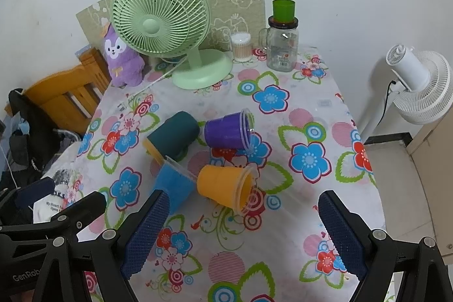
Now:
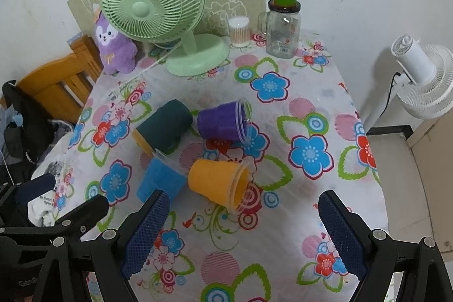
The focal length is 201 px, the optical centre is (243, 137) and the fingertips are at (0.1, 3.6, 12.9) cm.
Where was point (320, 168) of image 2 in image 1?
[319, 172]
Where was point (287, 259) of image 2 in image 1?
[290, 258]
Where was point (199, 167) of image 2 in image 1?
[206, 173]
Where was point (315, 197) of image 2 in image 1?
[314, 199]
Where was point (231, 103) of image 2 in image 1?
[235, 114]
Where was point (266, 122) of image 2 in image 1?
[268, 132]
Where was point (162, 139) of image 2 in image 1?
[171, 148]
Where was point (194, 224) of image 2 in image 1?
[202, 227]
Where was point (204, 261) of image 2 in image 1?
[211, 260]
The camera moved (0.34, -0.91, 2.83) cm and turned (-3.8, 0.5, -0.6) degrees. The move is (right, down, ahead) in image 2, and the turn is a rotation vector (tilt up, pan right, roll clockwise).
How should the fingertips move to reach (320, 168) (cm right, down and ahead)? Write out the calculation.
In image 1: (319, 172)
Lens distortion: small
With the camera's turn undone = (319, 172) rotated by (3.8, -0.5, 0.6) degrees = (316, 159)
Disparity in y = 159 - 168 = -9 px, too small to triangulate
Estimated depth ≈ 31.9 cm
Right of the camera ≈ 13.0 cm
Down from the camera ≈ 5.2 cm
From the fingertips = (right, down, depth) - fingertips = (13.0, 5.2, 31.9) - (0.1, 3.6, 12.9) = (12.9, 1.6, 19.0) cm
Is that point where the fingertips would close? no
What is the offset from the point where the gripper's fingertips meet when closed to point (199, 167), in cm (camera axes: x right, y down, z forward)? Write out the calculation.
In image 1: (206, 173)
Lens distortion: small
With the camera's turn undone = (206, 173) rotated by (3.8, -0.5, 0.6) degrees = (204, 159)
Disparity in y = 159 - 167 = -8 px, too small to triangulate
Estimated depth ≈ 28.1 cm
Right of the camera ≈ -6.4 cm
Down from the camera ≈ 4.3 cm
From the fingertips = (right, down, depth) - fingertips = (-6.4, 4.3, 28.1) - (0.1, 3.6, 12.9) = (-6.5, 0.7, 15.2) cm
Is that point where the fingertips would close? no
